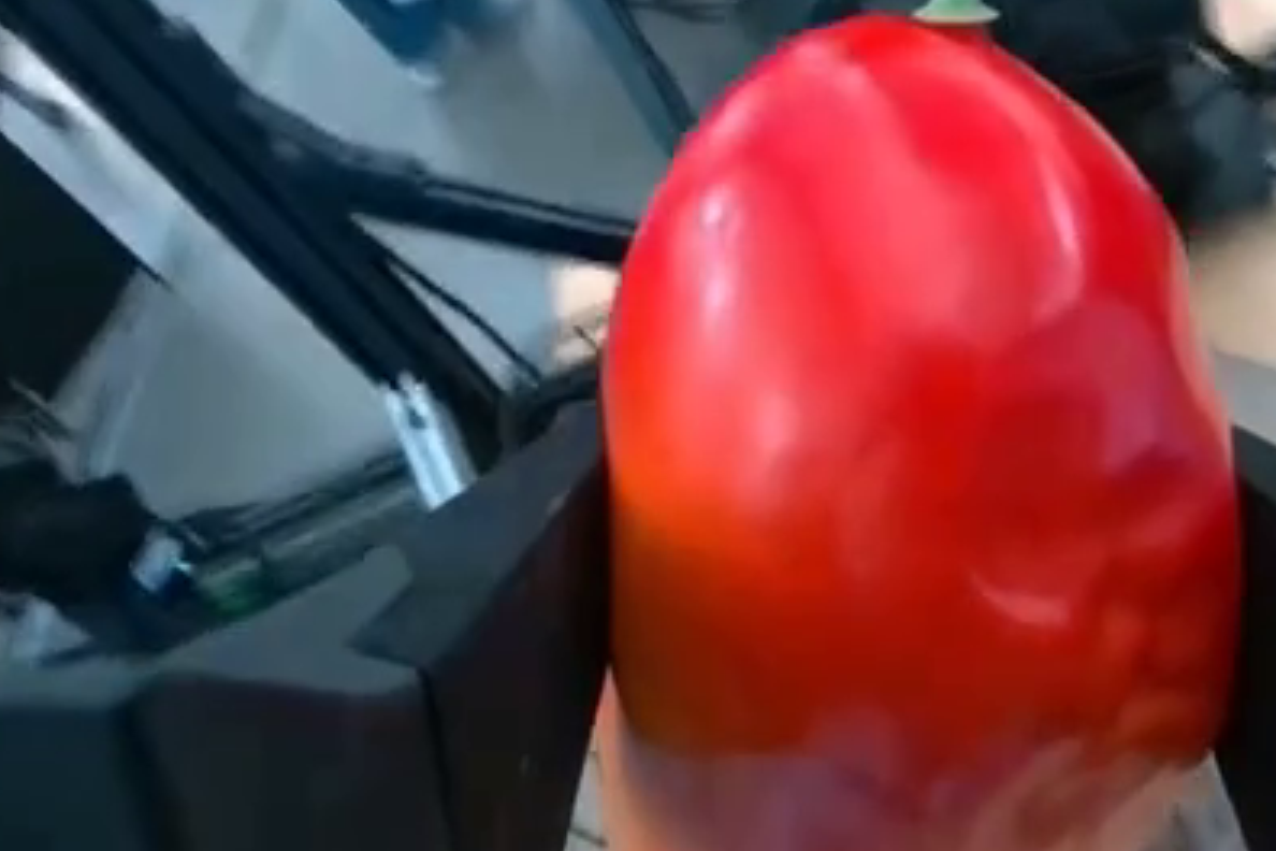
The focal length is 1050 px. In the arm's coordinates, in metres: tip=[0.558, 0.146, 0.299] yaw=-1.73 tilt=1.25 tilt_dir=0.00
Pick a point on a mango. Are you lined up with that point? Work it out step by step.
Mango: at (923, 365)
Where the gripper would land if lowered straight down: (874, 474)
Gap right in the picture ≈ 0.014 m
Gap up in the picture ≈ -0.016 m (measured in the arm's xy plane; from this camera angle, the point appears above the landing spot)
Picture right, in the arm's axes = (cos(yaw), sin(yaw)) = (cos(-1.73), sin(-1.73)) = (-0.159, -0.987)
Picture up, in the arm's axes = (-sin(yaw), cos(yaw)) = (0.987, -0.159)
Move = gap right × picture right + gap up × picture up = 0.014 × (-0.159, -0.987) + (-0.016) × (0.987, -0.159) = (-0.018, -0.011) m
Target = tip + move = (0.558, 0.146) + (-0.018, -0.011) = (0.540, 0.135) m
Length of the move = √((-0.018)² + (-0.011)²) = 0.021 m
Lined up (within 0.02 m)? 0.021 ≥ 0.02, so no
